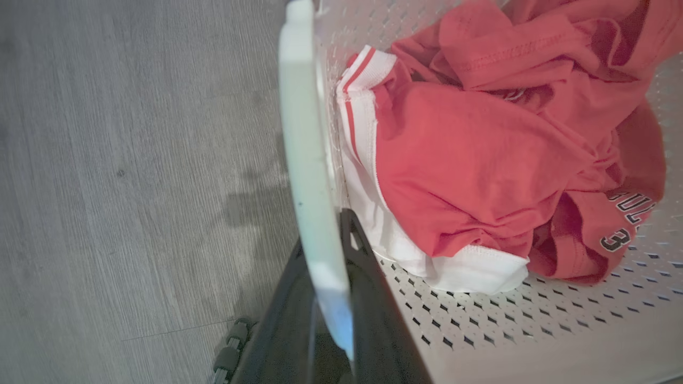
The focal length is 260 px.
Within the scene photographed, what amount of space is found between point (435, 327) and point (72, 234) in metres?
0.47

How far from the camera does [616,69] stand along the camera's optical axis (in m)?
0.14

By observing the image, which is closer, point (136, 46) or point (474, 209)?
point (474, 209)

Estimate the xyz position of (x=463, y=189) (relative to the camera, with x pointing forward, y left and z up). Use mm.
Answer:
(165, -77, -3)

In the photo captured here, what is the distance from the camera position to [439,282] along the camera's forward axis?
0.19 metres

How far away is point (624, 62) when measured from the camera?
0.14m

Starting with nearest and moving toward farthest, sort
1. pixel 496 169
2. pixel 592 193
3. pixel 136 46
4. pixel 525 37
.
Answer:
1. pixel 525 37
2. pixel 496 169
3. pixel 592 193
4. pixel 136 46

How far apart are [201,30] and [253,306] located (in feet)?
1.30

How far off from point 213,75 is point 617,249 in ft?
1.49

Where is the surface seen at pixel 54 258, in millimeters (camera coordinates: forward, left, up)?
(348, 405, -105)

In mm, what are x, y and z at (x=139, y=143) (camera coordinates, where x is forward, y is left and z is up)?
(349, 274, 56)

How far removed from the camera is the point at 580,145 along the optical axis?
0.16 metres

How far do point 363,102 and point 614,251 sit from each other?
20.6 cm

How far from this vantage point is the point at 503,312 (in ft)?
0.56

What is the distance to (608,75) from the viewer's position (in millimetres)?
152

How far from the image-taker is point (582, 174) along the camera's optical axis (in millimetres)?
184

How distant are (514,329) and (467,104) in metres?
0.14

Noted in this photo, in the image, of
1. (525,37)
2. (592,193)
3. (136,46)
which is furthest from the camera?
(136,46)

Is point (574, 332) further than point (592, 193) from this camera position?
No

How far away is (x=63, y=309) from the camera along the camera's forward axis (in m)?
0.35

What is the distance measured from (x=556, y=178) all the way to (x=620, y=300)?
0.318ft

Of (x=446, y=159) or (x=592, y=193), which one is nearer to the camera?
(x=446, y=159)

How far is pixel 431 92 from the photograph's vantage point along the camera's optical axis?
15.6 cm
